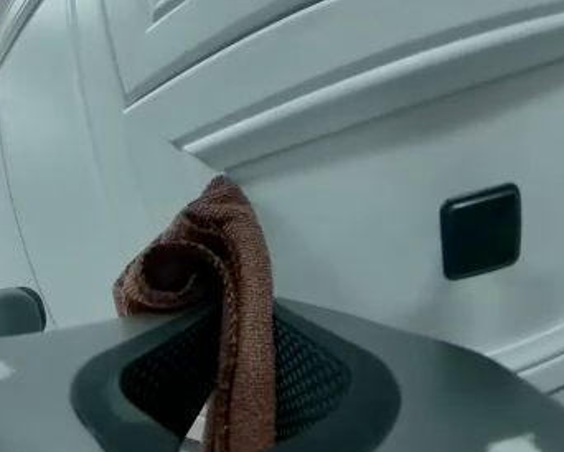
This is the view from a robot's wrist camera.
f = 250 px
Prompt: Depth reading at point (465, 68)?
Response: 0.07 meters

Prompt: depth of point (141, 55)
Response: 0.10 meters

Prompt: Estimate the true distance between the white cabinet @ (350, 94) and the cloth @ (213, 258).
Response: 0.08 meters

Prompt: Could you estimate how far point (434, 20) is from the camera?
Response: 0.07 meters

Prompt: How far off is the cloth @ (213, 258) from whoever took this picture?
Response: 0.10 meters

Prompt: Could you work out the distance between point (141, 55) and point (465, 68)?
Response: 0.15 meters

